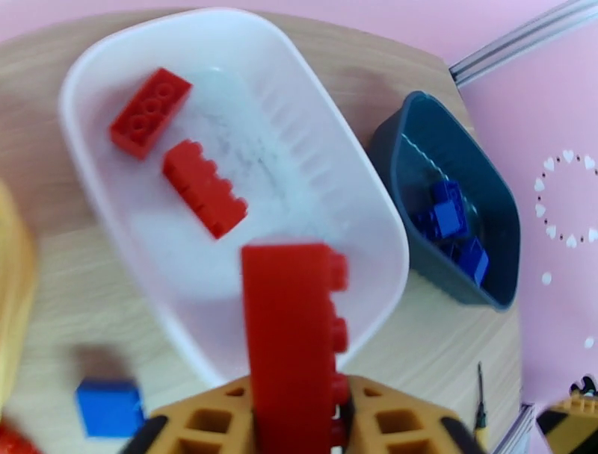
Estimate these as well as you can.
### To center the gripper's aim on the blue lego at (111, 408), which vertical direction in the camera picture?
down

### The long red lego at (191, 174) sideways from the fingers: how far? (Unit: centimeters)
left by 6.9

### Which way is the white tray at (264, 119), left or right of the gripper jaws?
left

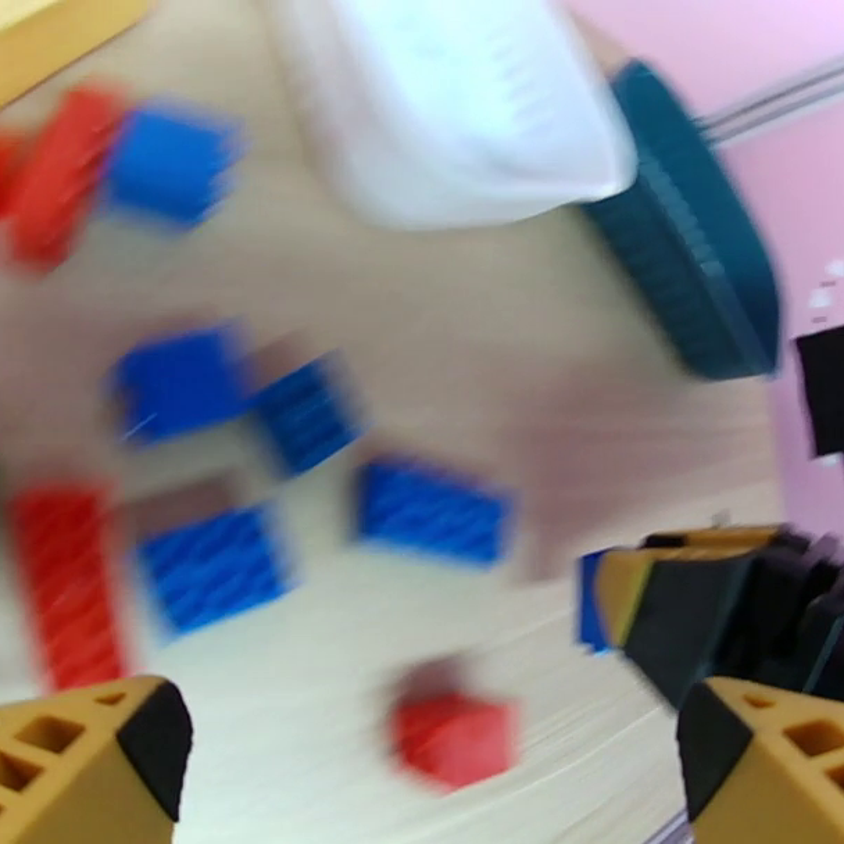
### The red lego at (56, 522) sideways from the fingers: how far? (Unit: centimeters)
left by 11.0

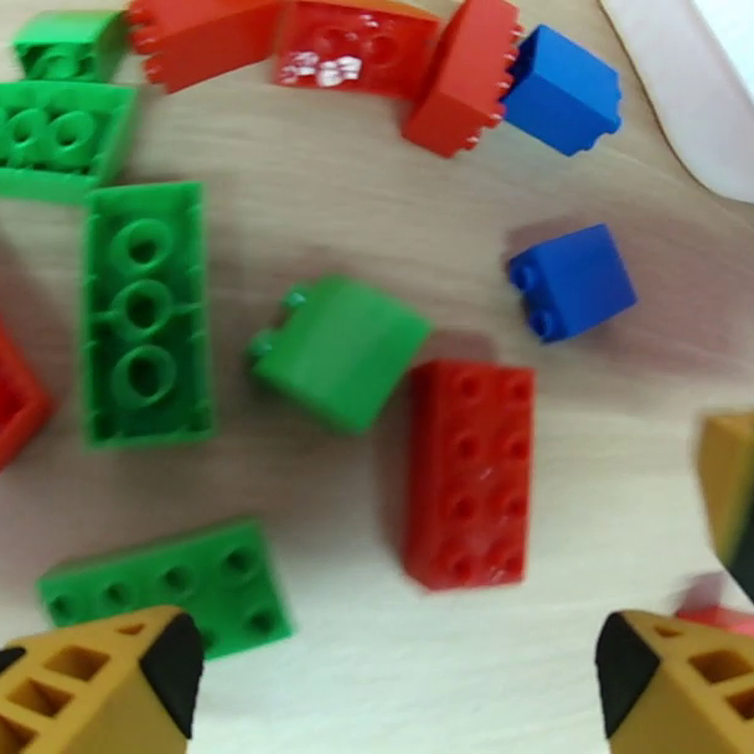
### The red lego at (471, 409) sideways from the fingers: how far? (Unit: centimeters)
right by 1.9

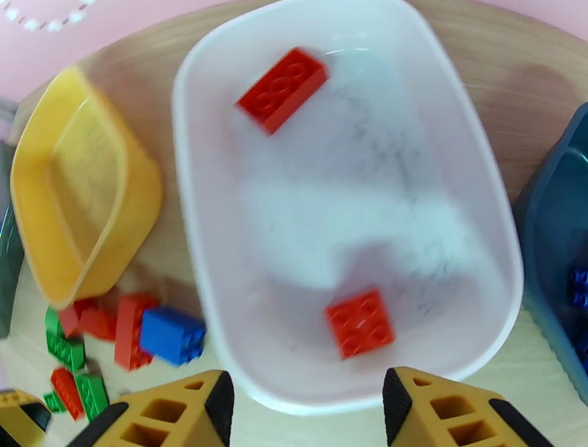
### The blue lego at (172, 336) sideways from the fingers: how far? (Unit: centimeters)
left by 9.5

